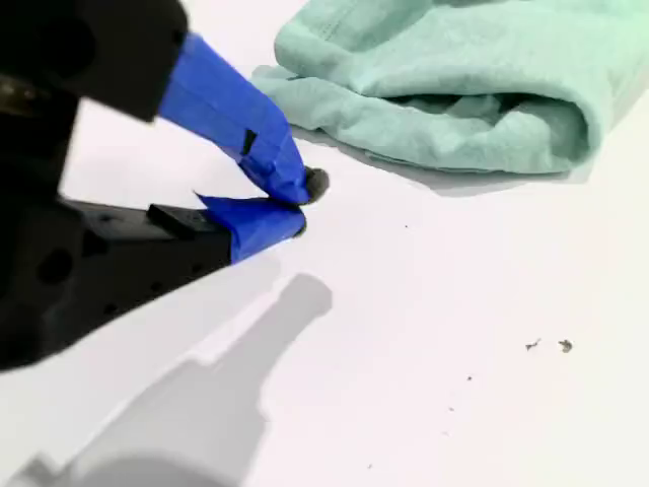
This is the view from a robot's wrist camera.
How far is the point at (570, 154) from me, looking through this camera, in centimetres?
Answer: 12.1 cm.
